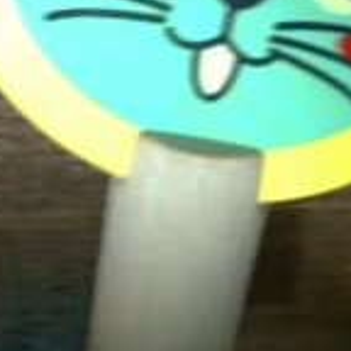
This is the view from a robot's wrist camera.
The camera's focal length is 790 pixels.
Give me the range from the camera to the point at (x=223, y=179).

Around 7.0 cm.

Give the depth of the point at (x=305, y=179) relative to the camera.

Around 7.1 cm.

Roughly how far is the point at (x=79, y=25) from the point at (x=305, y=179) in the actual scene?

Around 2.4 cm.

I want to know how far the point at (x=3, y=288) is from the camera.

Around 9.6 cm.

The point at (x=186, y=83) closer than the point at (x=74, y=245)? Reply YES or NO.

YES.

From this vantage point, how far off is the point at (x=230, y=8)?

Around 6.5 cm.

how far away is the point at (x=79, y=25) from the camera in this shot

Around 6.7 cm.

